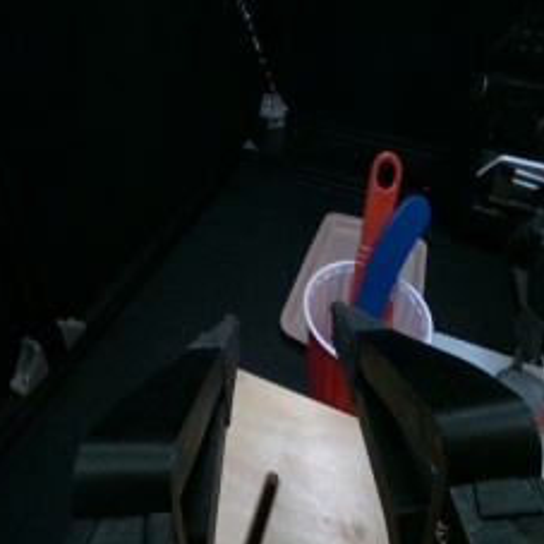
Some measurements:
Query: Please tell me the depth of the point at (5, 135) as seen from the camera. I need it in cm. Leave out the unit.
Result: 35.4
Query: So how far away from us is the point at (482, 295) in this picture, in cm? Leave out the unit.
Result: 50.6
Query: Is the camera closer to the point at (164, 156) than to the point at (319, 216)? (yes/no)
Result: yes
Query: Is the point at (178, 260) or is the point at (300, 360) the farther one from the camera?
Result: point at (178, 260)
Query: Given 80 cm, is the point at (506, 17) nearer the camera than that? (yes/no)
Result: yes
